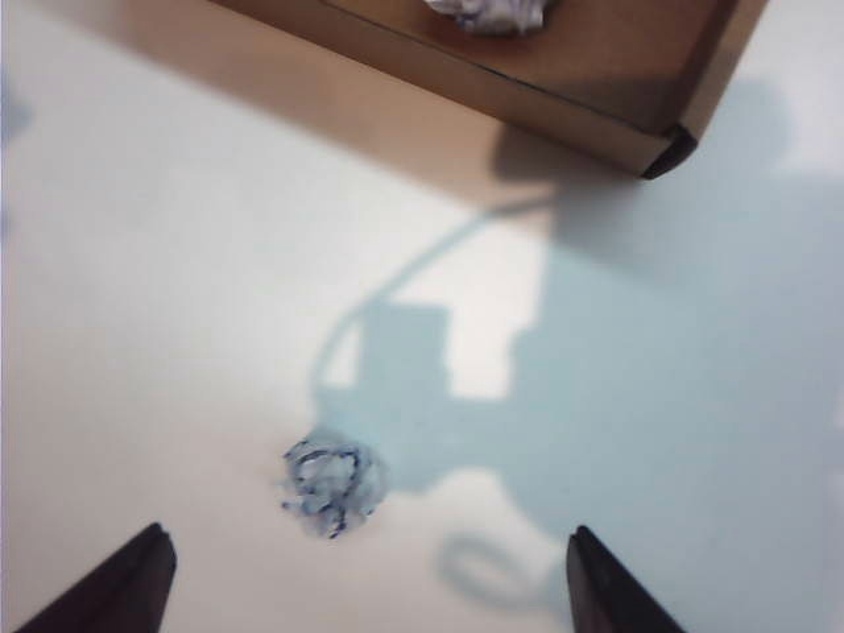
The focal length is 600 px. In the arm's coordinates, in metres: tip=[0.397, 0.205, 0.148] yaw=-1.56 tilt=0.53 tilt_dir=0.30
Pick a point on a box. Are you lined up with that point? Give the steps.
Box: pixel (623, 79)
Going straight down, the gripper lands at: (462, 408)
Offset right in the image ≈ 0.048 m
Offset up in the image ≈ 0.107 m
Image right, in the arm's axes = (cos(yaw), sin(yaw)) = (cos(-1.56), sin(-1.56)) = (0.011, -1.000)
Image up, in the arm's axes = (-sin(yaw), cos(yaw)) = (1.000, 0.011)
Move = offset right * image right + offset up * image up = 0.048 * (0.011, -1.000) + 0.107 * (1.000, 0.011) = (0.108, -0.047) m
New position = tip + move = (0.397, 0.205) + (0.108, -0.047) = (0.505, 0.158) m
Length of the move = sqrt(0.108^2 + (-0.047)^2) = 0.118 m
Lined up (within 0.02 m)? 0.118 >= 0.02, so no
